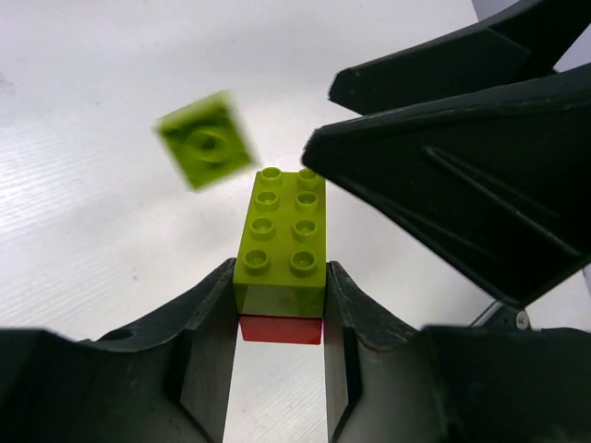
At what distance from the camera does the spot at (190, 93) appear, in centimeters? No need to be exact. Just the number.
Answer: 33
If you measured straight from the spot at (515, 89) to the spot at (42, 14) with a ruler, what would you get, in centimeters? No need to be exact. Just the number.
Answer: 34
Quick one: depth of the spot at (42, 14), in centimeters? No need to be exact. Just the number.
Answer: 28
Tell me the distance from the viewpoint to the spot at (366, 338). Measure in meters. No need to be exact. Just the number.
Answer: 0.07
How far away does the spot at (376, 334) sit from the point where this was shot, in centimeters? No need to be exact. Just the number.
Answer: 8
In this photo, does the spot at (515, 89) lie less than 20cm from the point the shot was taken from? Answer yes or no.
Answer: Yes.
